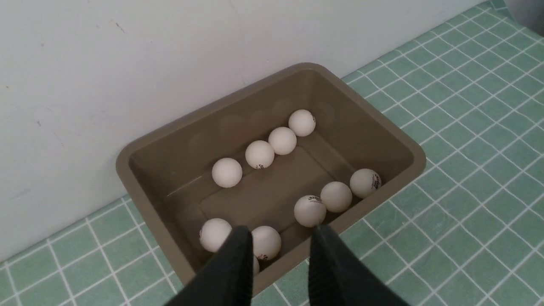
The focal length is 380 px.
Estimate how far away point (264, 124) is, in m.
0.56
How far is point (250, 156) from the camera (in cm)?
52.3
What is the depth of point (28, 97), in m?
0.35
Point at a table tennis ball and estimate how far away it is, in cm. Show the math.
Position in the image: (283, 140)
Edge pixels: (275, 128), (290, 152)
Size in pixels = √((290 - 275)² + (152 - 128)²) = 28 px
Physical size ≈ 4.0 cm
Distance = focal length × physical size / size in pixels = 380 × 4.0 / 28 = 54.3 cm
